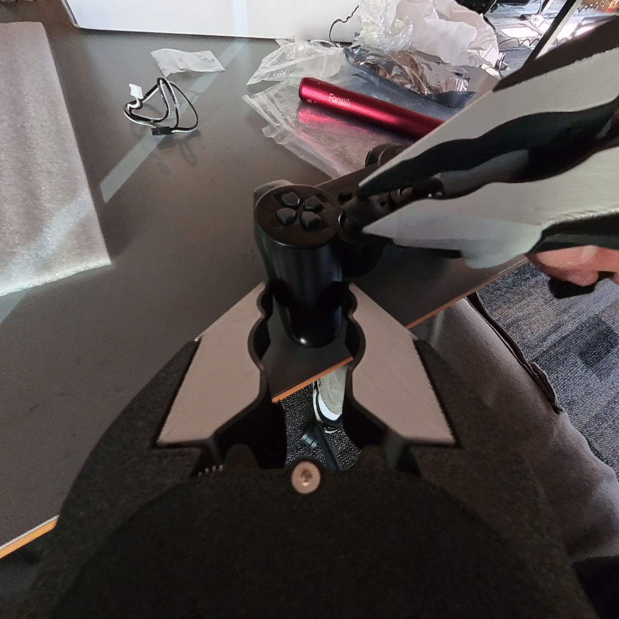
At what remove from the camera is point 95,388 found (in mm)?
129

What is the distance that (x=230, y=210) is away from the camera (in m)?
0.19

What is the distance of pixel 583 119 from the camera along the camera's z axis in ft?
0.32

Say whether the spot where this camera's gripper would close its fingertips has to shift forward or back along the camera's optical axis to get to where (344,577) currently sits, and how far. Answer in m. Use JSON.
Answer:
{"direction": "back", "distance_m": 0.113}

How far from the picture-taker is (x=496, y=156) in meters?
0.12

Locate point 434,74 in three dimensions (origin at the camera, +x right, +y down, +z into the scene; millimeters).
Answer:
(144, -272, 300)

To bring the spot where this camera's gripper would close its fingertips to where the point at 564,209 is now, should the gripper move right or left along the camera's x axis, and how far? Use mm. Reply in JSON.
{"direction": "right", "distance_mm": 83}

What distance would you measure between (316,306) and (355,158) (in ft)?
0.55

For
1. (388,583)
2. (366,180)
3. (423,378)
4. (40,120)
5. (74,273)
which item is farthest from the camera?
(40,120)

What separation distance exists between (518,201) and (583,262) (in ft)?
0.25

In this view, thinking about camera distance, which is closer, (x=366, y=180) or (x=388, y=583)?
(x=388, y=583)

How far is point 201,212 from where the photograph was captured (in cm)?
18.6

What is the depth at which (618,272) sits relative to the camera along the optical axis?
0.14 metres

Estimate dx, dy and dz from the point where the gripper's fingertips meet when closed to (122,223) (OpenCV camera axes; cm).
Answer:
(-12.5, -4.3, 2.1)

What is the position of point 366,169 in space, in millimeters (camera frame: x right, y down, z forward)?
(36, -89, 165)

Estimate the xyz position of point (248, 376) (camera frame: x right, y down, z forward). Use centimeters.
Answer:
(-1.8, 2.0, 7.9)

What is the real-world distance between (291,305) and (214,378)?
0.07m

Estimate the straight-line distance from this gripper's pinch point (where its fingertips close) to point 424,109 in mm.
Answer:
270

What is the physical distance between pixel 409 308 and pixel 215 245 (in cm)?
13.7

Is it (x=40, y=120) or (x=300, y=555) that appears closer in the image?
(x=300, y=555)

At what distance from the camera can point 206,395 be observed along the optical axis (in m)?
0.07

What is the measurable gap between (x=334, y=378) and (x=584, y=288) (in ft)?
1.69

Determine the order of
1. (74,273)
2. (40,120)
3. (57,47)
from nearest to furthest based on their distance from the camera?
(74,273) < (40,120) < (57,47)

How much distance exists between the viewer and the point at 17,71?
0.22 meters

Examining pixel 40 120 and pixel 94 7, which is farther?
pixel 94 7

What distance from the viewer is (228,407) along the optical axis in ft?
0.23

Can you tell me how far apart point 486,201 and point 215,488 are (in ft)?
0.39
